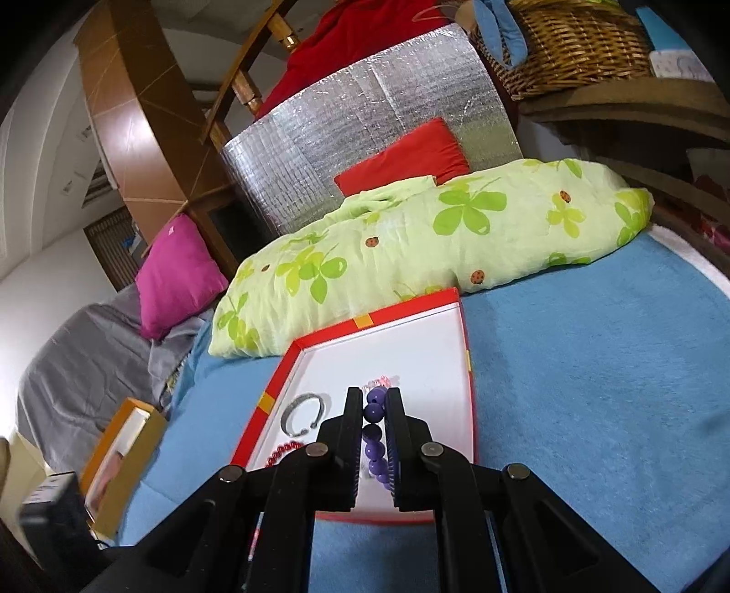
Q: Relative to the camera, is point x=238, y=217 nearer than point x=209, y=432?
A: Nope
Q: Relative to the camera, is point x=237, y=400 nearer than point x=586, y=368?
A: Nope
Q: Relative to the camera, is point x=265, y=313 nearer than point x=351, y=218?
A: Yep
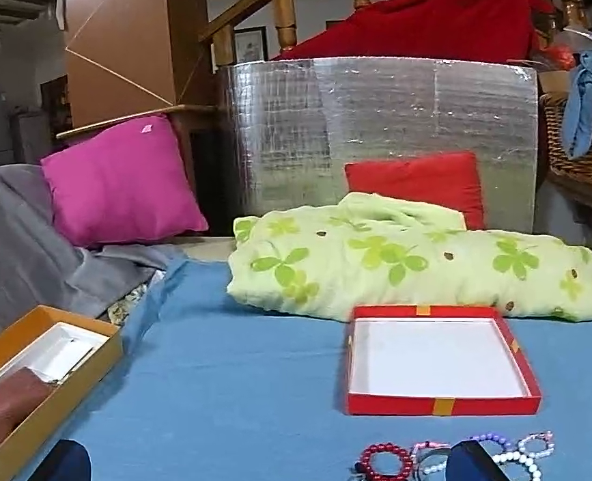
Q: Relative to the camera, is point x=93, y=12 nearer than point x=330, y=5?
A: Yep
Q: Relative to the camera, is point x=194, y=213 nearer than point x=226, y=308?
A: Nope
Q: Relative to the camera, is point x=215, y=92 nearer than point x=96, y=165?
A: Nope
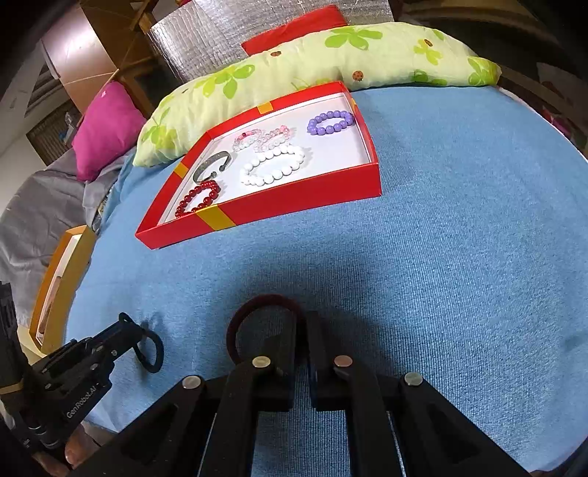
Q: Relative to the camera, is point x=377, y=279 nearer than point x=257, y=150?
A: Yep
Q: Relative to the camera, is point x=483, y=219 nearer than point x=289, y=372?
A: Nope
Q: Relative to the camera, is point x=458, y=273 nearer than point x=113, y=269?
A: Yep
